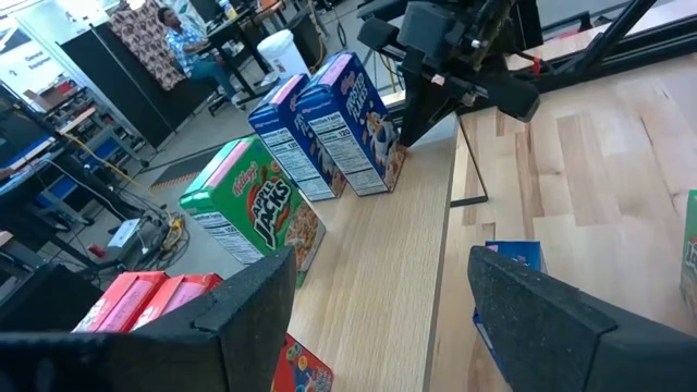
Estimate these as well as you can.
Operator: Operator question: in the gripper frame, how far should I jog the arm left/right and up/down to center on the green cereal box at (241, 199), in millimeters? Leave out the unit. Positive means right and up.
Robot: [-97, -39]
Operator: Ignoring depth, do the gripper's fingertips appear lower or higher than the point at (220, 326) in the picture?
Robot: Higher
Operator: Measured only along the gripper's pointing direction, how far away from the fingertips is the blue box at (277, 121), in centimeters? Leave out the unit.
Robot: 24.3
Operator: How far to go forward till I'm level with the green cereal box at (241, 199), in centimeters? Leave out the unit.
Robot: 16.1
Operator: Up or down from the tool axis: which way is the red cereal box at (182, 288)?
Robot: down
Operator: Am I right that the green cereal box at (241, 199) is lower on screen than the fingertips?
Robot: No
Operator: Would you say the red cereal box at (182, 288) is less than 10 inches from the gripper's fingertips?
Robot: Yes
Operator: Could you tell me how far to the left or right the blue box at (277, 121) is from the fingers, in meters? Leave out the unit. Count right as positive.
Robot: -0.082
